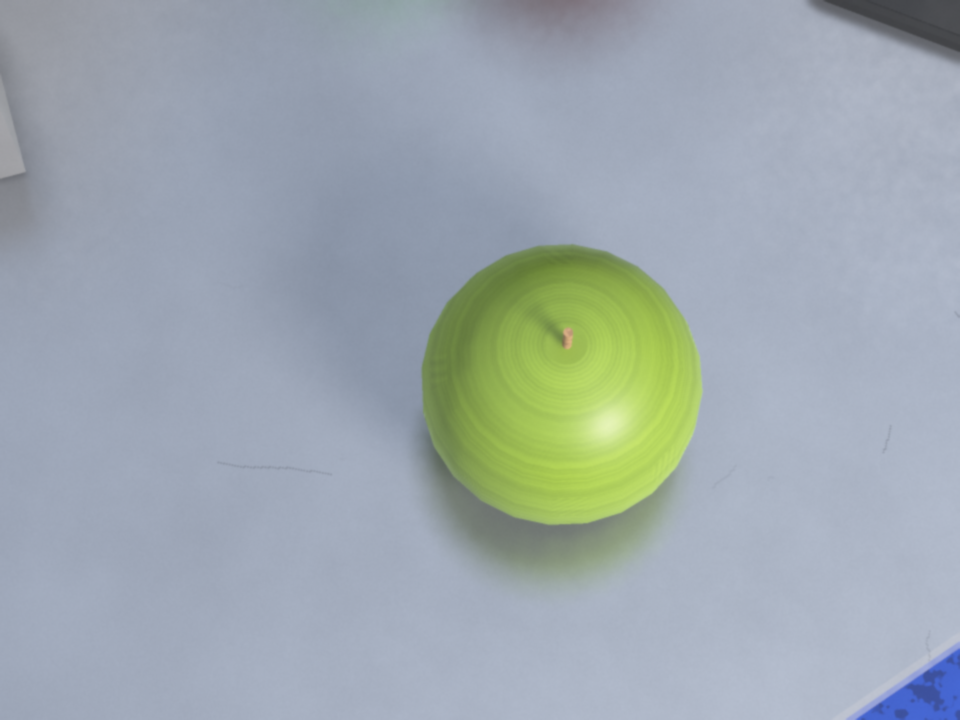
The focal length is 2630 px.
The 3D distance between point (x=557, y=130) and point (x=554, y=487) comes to 13.6 centimetres.
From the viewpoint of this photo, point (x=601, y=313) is 69.6 centimetres away.
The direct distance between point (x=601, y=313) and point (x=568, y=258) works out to 2.2 centimetres.
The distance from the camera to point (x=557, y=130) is 78.7 centimetres.
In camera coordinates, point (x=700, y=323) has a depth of 76.9 centimetres.
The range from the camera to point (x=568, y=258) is 70.9 centimetres.
